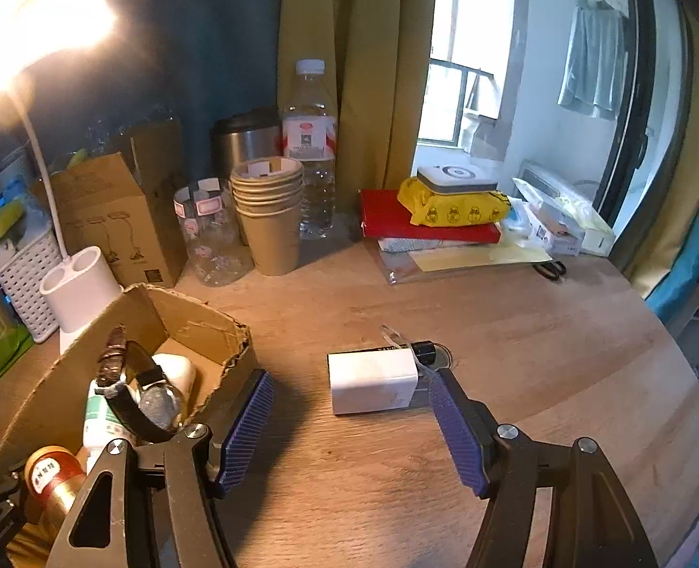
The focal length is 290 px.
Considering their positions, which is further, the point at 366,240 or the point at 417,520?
the point at 366,240

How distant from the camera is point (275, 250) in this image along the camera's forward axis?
0.297 metres

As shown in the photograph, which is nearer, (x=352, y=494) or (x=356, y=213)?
(x=352, y=494)

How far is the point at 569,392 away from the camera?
0.202 metres

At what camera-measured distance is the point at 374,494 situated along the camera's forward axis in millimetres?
153

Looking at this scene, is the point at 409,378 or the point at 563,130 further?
the point at 563,130

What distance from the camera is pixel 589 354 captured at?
0.760ft

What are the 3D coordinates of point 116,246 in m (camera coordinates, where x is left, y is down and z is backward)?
(0.258, -0.044, -0.249)

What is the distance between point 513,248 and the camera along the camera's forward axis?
35.6cm

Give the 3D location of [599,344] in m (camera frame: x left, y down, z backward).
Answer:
(-0.284, 0.066, -0.240)

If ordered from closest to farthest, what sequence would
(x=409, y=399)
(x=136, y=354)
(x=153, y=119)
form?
(x=136, y=354)
(x=409, y=399)
(x=153, y=119)

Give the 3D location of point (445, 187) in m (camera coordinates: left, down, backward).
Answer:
(-0.107, -0.109, -0.307)

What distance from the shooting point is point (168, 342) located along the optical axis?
232 millimetres

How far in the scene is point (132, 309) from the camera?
0.195m

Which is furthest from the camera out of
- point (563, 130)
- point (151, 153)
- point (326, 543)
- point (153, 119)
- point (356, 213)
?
point (563, 130)

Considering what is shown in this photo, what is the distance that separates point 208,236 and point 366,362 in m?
0.193

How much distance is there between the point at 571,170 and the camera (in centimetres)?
167.9

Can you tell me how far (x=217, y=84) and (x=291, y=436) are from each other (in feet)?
1.204

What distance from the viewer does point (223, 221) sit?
262 mm

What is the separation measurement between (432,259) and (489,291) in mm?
79

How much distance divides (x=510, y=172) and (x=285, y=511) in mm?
2453

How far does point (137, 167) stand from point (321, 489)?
301 mm

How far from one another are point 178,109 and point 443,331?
1.262 ft
